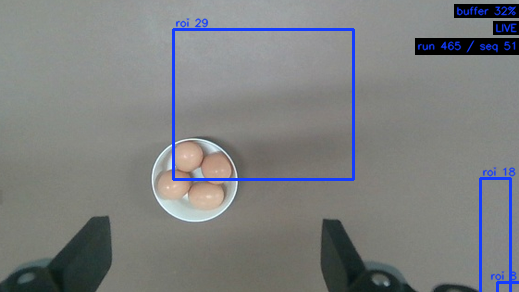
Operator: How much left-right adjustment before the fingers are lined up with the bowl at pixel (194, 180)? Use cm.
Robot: Something like 5.7 cm to the left.
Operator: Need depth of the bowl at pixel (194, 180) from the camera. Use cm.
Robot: 51.9 cm, roughly.
